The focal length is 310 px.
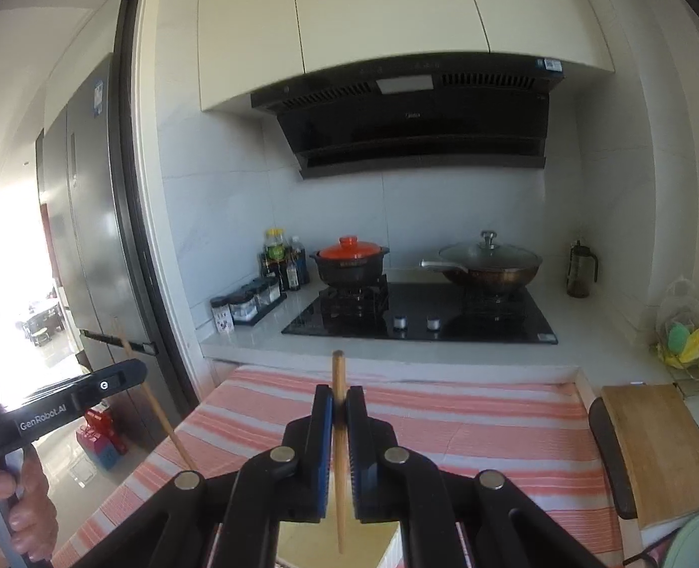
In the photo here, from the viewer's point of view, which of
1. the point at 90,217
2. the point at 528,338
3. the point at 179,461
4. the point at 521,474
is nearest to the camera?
the point at 521,474

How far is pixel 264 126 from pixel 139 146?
2.158ft

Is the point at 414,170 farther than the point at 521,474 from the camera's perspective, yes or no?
Yes

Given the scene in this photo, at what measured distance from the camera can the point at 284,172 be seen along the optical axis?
3.992ft

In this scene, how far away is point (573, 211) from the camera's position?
911 mm

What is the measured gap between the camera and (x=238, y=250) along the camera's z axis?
1.06 m

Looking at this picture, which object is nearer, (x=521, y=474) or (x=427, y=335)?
(x=521, y=474)

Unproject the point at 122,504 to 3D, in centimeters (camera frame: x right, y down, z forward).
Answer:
(-41.7, 39.5, 33.8)

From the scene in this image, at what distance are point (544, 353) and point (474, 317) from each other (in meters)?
0.25

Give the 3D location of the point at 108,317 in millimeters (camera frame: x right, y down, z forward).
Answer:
(-939, 109, 932)

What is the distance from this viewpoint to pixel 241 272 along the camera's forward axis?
1075mm

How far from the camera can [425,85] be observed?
747 millimetres

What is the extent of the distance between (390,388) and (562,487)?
0.42 meters

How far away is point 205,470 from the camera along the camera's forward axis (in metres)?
0.45

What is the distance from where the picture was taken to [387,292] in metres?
1.07

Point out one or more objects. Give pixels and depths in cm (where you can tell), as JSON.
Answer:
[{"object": "cream box", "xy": [368, 562]}, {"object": "wooden cutting board", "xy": [659, 446]}, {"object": "fridge", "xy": [86, 225], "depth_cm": 82.0}]

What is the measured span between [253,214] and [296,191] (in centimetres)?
20.8

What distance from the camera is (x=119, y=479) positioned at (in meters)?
1.07
